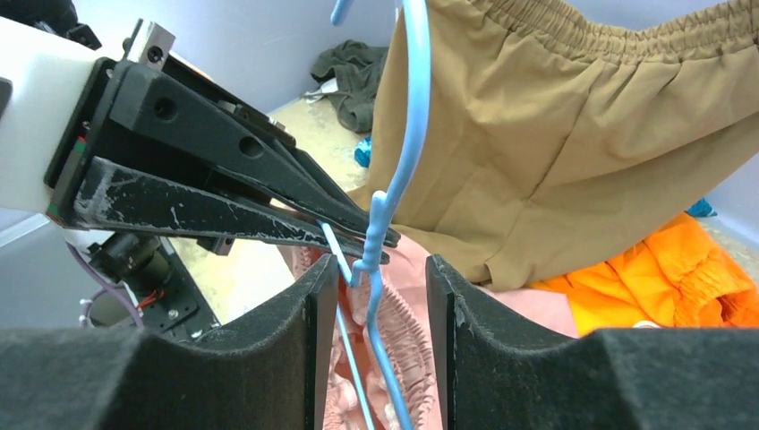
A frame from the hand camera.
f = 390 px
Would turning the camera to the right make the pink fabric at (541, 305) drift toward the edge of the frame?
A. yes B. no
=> B
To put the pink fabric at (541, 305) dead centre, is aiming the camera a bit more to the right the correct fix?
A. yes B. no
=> A
